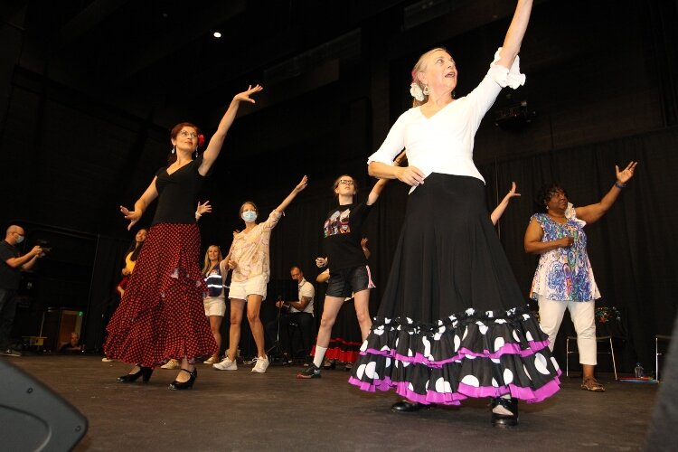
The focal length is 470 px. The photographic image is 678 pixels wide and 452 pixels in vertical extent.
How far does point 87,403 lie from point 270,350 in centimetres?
533

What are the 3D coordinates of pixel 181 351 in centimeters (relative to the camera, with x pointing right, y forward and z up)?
(-95, 286, -76)

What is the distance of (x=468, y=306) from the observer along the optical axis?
182 cm

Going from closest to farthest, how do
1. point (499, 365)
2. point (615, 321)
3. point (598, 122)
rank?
point (499, 365) < point (615, 321) < point (598, 122)

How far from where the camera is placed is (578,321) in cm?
356

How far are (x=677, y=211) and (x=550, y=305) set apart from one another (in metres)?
3.64

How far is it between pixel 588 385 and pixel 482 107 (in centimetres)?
249

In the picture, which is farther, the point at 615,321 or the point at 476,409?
the point at 615,321

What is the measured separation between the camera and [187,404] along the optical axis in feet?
7.06

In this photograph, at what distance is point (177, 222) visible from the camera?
9.95ft

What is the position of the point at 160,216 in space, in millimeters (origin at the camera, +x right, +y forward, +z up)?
(-1160, 3074, 62)

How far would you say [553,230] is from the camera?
3.70 metres

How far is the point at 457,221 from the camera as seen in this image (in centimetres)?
193

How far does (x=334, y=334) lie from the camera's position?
893 cm

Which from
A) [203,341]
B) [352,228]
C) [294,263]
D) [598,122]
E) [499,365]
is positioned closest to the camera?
[499,365]

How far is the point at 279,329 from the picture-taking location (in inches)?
288

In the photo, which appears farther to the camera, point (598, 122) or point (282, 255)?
point (282, 255)

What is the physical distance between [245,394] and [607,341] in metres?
4.83

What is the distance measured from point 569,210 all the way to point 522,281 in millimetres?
3263

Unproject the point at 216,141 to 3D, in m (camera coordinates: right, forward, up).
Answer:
(-0.77, 2.97, 0.53)

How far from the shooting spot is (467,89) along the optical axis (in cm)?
791

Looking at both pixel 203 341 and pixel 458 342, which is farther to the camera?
pixel 203 341

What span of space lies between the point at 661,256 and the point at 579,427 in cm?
525
